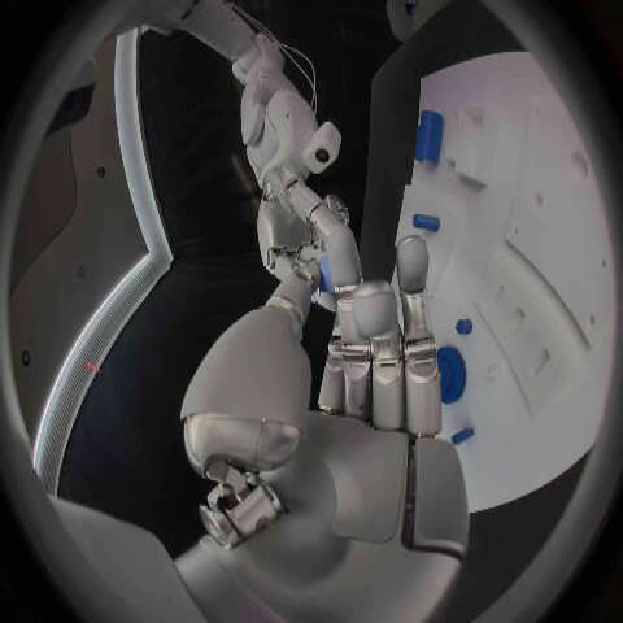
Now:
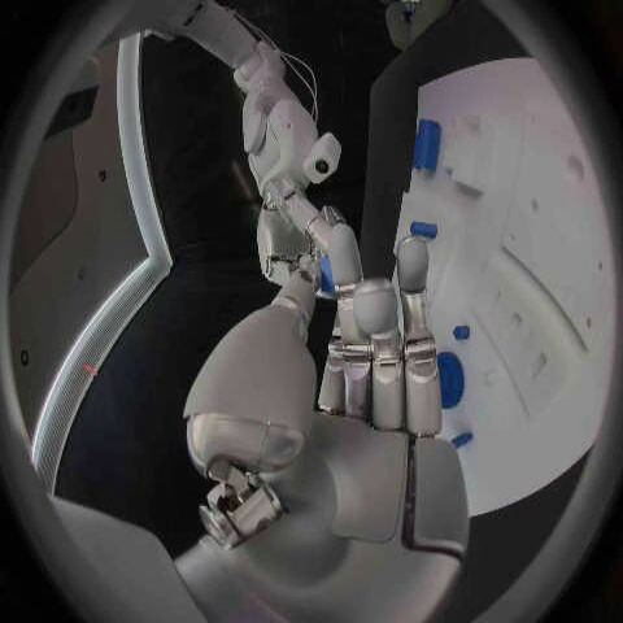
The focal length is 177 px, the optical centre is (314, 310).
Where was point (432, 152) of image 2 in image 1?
[435, 144]
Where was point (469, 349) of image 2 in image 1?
[471, 344]
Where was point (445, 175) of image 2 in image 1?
[448, 167]
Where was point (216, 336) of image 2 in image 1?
[216, 331]
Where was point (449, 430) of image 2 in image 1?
[450, 427]
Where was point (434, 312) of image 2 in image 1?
[435, 307]
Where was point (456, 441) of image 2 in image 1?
[457, 437]
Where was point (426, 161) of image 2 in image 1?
[428, 153]
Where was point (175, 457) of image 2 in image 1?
[177, 453]
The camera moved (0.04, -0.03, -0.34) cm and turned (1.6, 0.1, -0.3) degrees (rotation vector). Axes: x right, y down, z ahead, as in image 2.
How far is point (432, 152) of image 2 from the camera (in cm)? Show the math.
In image 1: (435, 144)
Lens distortion: too large to triangulate
Depth: about 17.0 cm
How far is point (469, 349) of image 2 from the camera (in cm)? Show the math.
In image 1: (471, 344)
Lens distortion: too large to triangulate
Depth: about 15.1 cm
